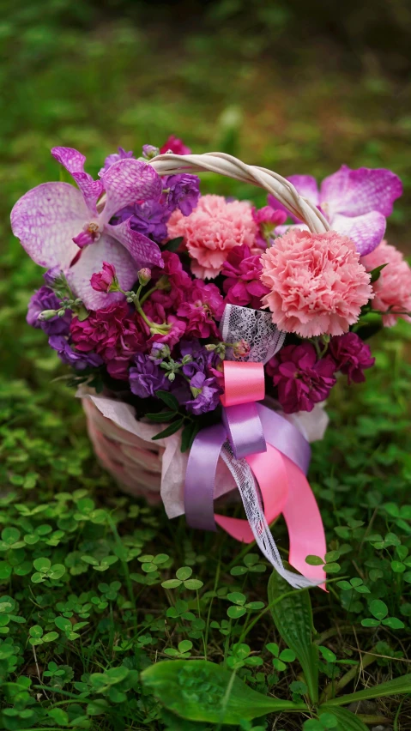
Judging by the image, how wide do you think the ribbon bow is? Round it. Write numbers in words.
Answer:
eight centimetres
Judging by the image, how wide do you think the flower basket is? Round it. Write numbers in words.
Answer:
twenty-nine centimetres
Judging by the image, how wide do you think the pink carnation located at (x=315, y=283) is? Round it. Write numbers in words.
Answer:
seven centimetres
